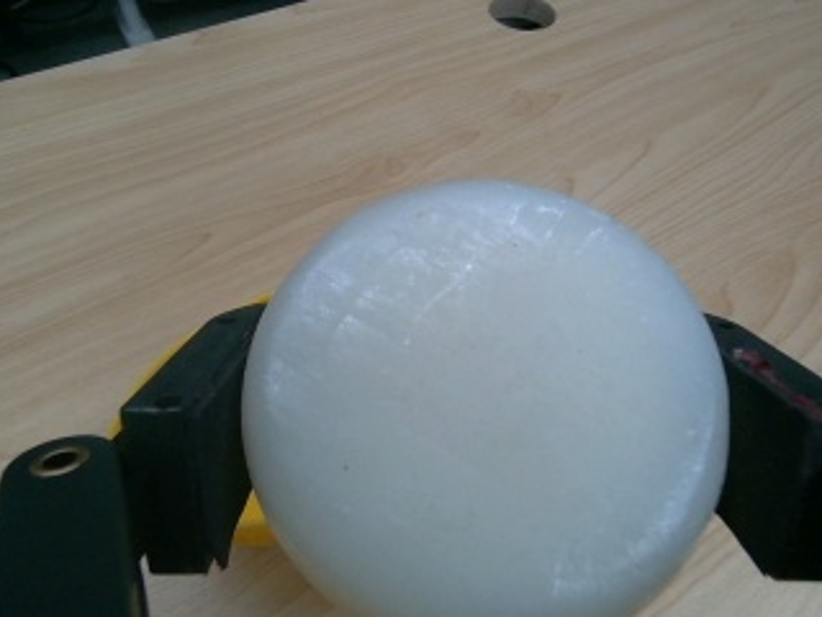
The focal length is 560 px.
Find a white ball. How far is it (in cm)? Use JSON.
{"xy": [489, 407], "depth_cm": 7.0}
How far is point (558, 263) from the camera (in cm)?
7.7
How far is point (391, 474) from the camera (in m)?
0.068
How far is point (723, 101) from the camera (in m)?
0.358
